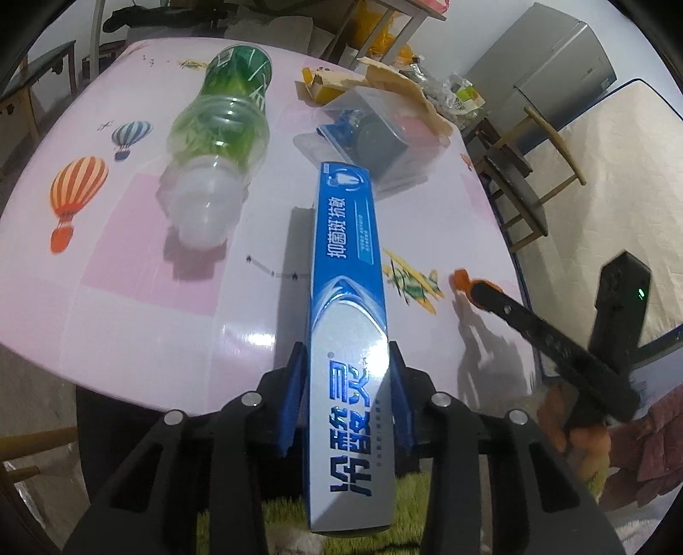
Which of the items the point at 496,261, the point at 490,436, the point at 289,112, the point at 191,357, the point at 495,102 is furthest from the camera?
the point at 495,102

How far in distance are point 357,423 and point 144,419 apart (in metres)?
0.108

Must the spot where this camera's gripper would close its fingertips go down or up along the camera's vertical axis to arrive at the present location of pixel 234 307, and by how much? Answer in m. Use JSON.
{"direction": "up", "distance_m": 0.023}

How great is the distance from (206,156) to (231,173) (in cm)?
1.8

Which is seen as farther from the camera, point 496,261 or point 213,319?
point 496,261

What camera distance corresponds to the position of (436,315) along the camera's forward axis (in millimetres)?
208

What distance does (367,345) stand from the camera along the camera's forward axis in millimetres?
106

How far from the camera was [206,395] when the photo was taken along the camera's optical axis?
11.5 cm

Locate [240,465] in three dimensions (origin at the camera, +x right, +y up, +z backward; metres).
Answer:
(-0.024, -0.043, -0.050)

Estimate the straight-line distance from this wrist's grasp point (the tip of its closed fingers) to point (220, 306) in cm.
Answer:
7.2

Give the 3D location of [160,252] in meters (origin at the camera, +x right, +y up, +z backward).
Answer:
(-0.109, 0.022, -0.132)

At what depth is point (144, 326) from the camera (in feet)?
0.369

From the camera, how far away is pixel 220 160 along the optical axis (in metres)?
0.122

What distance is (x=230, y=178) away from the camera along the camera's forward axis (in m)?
0.123

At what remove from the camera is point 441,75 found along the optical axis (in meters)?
1.442

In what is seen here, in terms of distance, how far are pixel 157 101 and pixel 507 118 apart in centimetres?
186.1

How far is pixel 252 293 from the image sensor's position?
0.150m

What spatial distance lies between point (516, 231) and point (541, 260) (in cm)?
26.9

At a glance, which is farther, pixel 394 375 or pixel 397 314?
pixel 397 314

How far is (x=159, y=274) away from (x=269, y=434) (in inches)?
4.60

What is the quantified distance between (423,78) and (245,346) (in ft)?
5.805

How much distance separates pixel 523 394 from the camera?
0.748 ft

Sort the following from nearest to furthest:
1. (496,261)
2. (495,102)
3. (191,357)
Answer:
(191,357) → (496,261) → (495,102)

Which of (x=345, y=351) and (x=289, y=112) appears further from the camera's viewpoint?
(x=289, y=112)

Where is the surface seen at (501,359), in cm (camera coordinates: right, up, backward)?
(16.6, -7.4, -22.8)

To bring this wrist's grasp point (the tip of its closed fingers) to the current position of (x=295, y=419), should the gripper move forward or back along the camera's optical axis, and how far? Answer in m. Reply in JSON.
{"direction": "back", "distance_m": 0.052}

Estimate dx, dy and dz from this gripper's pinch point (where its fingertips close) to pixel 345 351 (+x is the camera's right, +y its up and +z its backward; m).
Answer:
(0.002, 0.009, 0.027)
